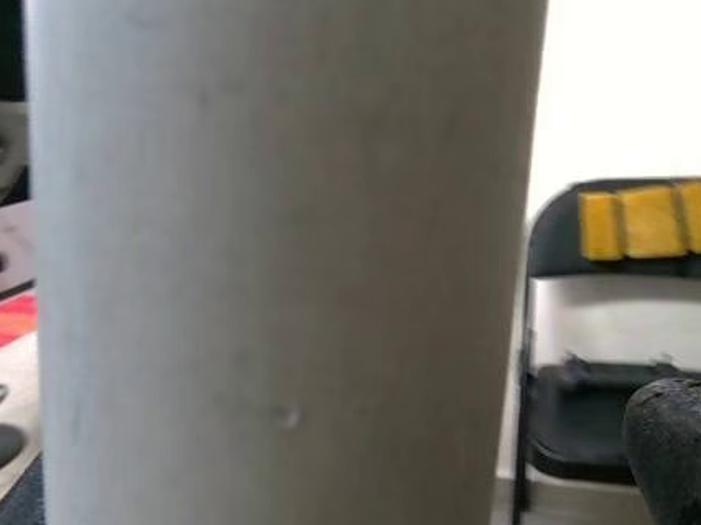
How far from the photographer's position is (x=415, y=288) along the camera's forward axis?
49 mm

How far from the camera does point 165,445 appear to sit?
0.164 ft

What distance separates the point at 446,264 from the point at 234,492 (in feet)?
0.077

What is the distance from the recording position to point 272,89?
1.71 inches

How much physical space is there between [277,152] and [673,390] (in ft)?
0.242

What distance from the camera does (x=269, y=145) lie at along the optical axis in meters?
0.044

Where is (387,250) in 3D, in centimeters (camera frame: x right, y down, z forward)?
(0.3, -0.1, 4.7)

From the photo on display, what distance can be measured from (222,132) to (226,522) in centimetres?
2.9

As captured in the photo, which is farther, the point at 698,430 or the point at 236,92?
the point at 698,430

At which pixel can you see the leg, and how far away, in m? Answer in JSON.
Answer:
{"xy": [290, 316], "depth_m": 0.047}

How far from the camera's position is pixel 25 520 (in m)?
0.062

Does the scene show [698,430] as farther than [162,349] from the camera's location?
Yes

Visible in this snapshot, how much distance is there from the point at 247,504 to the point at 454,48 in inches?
1.43

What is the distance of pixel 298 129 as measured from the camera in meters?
0.044

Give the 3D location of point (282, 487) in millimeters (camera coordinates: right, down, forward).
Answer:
(-5, 17, 49)

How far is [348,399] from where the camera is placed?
1.91 inches

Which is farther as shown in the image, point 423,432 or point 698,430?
point 698,430

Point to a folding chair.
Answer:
[650, 349]

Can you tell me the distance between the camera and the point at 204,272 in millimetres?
47
